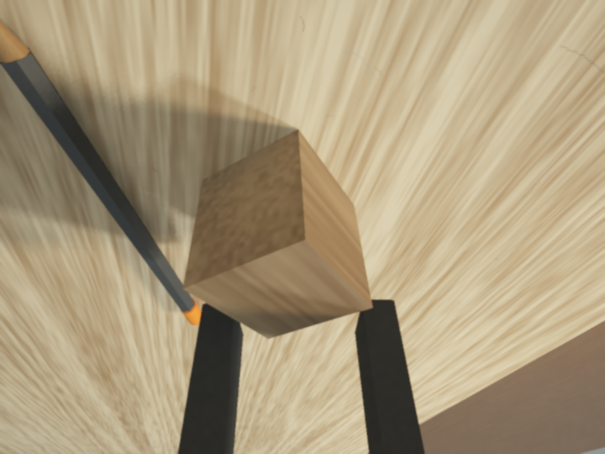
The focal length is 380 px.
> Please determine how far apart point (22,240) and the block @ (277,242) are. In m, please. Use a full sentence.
The 3D distance between point (22,240) and the block @ (277,242) comes to 0.112 meters.
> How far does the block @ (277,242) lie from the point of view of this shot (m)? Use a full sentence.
The distance from the camera to the block @ (277,242) is 0.087 meters.
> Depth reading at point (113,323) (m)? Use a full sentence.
The range from the camera to point (113,323) is 0.195 meters.
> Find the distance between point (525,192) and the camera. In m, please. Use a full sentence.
Point (525,192) is at a depth of 0.134 meters.
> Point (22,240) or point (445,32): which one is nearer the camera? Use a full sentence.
Of point (22,240) and point (445,32), the shallower in depth is point (445,32).
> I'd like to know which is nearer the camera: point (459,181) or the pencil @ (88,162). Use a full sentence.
Looking at point (459,181) and the pencil @ (88,162), the camera sits closer to the pencil @ (88,162).
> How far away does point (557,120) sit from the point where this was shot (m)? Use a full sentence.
The photo places point (557,120) at a depth of 0.111 meters.
